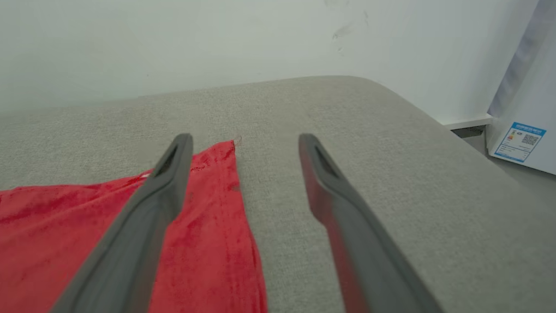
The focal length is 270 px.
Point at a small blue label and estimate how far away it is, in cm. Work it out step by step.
Location: (519, 141)
Opposite edges: (507, 159), (530, 126)
Span in pixels = sqrt((530 - 507)^2 + (159 - 126)^2) = 40 px
Physical span: about 10.5 cm
Depth = focal length * physical span / span in pixels = 270 * 10.5 / 40 = 70.9 cm
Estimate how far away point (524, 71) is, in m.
0.655
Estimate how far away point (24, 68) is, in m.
0.536
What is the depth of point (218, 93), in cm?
40.5
